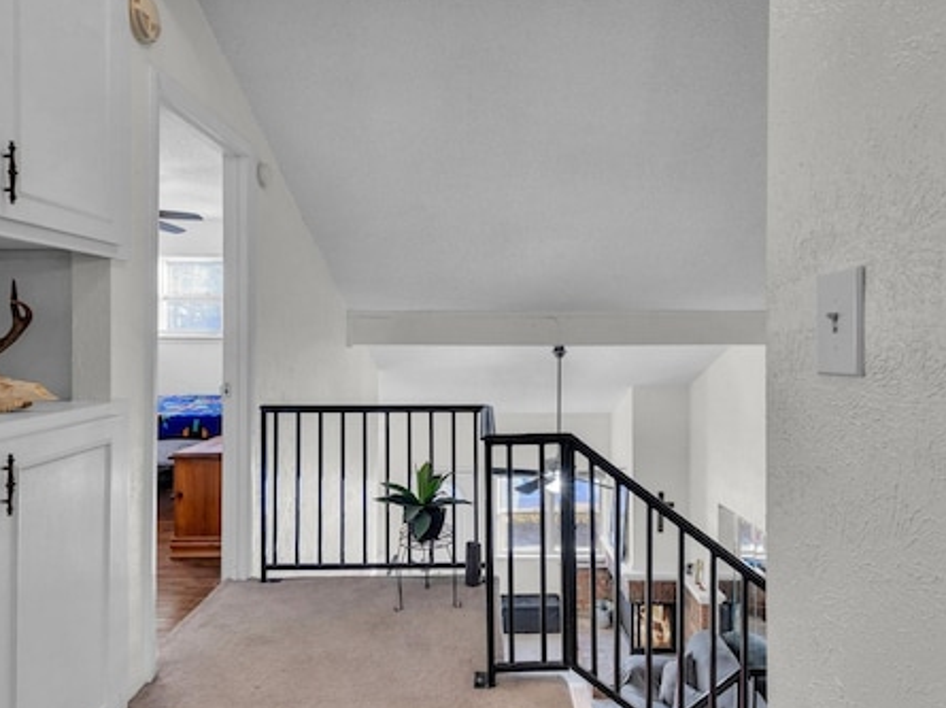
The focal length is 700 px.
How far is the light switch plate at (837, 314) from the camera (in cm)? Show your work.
Endpoints: (841, 269), (840, 376)
True size ≈ 12.8 cm
Apparent size = √((841 − 840)² + (376 − 269)²) = 107 px
Distance = focal length × true size / apparent size = 700 × 12.8 / 107 = 83.7 cm
